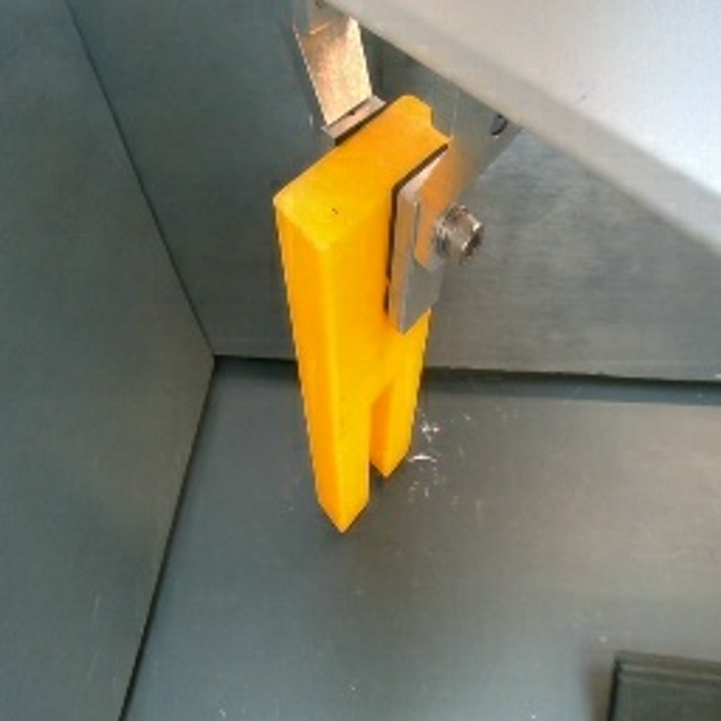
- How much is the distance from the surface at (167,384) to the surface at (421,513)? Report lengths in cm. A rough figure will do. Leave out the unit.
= 15
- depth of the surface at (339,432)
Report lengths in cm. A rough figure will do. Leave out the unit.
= 17
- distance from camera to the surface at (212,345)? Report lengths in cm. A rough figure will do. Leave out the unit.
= 28
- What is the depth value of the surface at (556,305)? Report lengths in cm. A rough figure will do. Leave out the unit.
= 25
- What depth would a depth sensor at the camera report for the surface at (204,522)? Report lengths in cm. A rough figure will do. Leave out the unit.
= 24
